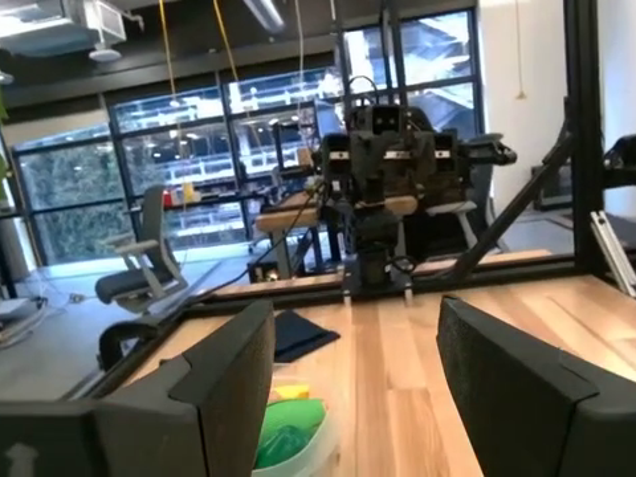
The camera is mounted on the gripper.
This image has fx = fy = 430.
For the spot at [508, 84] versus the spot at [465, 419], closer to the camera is the spot at [465, 419].
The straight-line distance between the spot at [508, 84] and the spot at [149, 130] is 3.45 m.
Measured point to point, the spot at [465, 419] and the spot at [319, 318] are 0.64 m apart.
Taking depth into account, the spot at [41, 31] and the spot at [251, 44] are 1.80 m apart.
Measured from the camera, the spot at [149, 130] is 4.28 m away.
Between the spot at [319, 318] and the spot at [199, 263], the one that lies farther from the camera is the spot at [199, 263].
